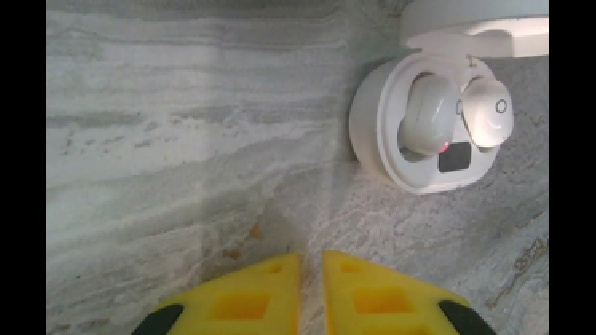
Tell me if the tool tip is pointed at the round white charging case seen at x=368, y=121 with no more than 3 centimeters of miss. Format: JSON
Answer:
{"value": false}
